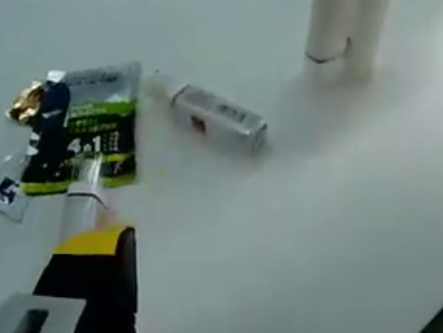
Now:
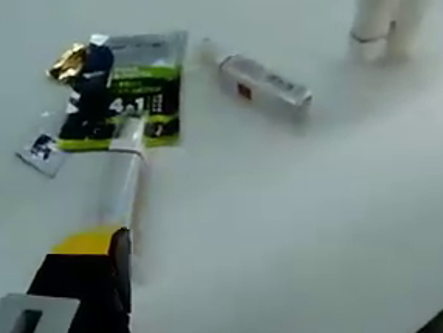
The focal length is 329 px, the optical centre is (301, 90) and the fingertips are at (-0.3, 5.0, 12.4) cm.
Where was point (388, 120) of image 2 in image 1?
[348, 141]
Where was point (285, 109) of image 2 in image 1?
[240, 140]
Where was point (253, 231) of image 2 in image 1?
[214, 269]
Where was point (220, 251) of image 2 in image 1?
[184, 291]
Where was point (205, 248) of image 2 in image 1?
[168, 288]
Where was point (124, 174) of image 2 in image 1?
[82, 218]
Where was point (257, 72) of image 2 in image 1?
[209, 103]
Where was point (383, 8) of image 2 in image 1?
[337, 25]
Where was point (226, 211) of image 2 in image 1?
[187, 249]
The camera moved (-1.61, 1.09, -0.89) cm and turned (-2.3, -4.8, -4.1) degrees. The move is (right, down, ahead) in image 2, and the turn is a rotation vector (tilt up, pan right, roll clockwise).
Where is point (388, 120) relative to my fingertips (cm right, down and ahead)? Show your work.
In image 1: (348, 141)
Lens distortion: too large to triangulate
Depth ≈ 29.8 cm
Right of the camera = (x − centre x) × depth / focal length = (388 − 301) × 29.8 / 329 = 7.9 cm
Down from the camera = (y − centre y) × depth / focal length = (120 − 90) × 29.8 / 329 = 2.7 cm
From the fingertips = (right, down, depth) − fingertips = (7.9, 2.7, 29.8) − (-0.3, 5.0, 12.4) = (8.2, -2.3, 17.4) cm
Between the fingers? no
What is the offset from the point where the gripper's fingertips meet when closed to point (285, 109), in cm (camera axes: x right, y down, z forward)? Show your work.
In image 1: (240, 140)
Lens distortion: small
Corrected for the turn = (240, 140) rotated by (2.3, 4.8, 4.1) degrees = (265, 123)
Disparity in x = 265 − 285 = -20 px
Pixels from centre = 265 − 301 = -36 px
Depth = (focal length × move right − pixels from centre × move ahead) / disparity = (329 × (-1.61) − (-36) × (-0.89)) / (-20) = (-529.69 − 32.04) / (-20) = -561.73 / (-20) = 28.1 cm
Right of the camera = (x − centre x) × depth / focal length = (285 − 301) × 28.1 / 329 = -1.4 cm
Down from the camera = (y − centre y) × depth / focal length = (109 − 90) × 28.1 / 329 = 1.6 cm
From the fingertips = (right, down, depth) − fingertips = (-1.4, 1.6, 28.1) − (-0.3, 5.0, 12.4) = (-1.1, -3.4, 15.7) cm
Between the fingers? no
